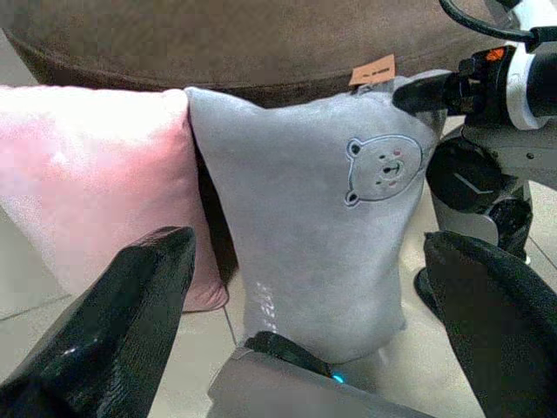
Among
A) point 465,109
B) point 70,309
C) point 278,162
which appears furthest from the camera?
point 278,162

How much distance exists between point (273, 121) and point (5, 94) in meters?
0.261

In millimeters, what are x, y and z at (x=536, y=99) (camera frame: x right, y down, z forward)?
(179, -78, 248)

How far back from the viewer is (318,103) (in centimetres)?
33.4

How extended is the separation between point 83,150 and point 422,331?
1.873ft

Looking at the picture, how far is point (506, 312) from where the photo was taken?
6.9 centimetres

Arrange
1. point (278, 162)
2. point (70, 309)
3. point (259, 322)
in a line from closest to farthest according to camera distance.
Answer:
1. point (70, 309)
2. point (278, 162)
3. point (259, 322)

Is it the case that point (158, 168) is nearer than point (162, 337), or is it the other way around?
point (162, 337)

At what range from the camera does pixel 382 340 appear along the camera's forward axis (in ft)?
1.809

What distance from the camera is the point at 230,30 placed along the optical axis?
345mm

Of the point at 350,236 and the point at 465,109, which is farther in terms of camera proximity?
the point at 350,236

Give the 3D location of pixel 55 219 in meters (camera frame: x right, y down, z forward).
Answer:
(-0.257, 0.010, 0.394)

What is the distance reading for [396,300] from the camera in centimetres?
51.7

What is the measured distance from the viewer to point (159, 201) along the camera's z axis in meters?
0.377

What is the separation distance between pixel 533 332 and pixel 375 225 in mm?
328

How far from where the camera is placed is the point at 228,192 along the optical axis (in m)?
0.388

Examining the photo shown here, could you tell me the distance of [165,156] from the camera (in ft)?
1.134

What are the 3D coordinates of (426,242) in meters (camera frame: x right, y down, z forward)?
(0.043, 0.010, 0.106)

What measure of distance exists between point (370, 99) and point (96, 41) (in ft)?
0.952

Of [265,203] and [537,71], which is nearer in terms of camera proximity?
[537,71]

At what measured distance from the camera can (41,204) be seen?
38.3 centimetres

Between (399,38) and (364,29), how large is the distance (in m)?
0.040

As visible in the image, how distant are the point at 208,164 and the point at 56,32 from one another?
0.733 feet
